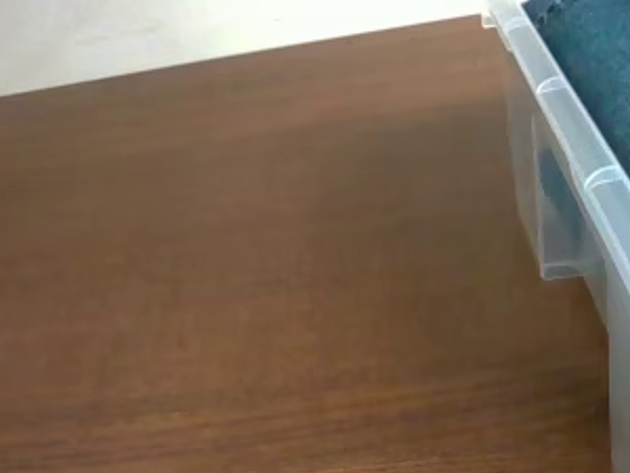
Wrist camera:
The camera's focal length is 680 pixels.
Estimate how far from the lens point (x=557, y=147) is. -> Approximately 198mm.
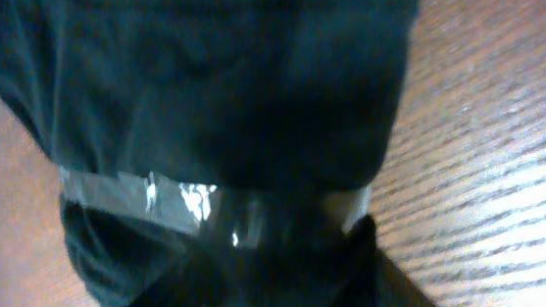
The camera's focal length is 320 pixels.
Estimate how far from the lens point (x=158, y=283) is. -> Approximately 71mm.
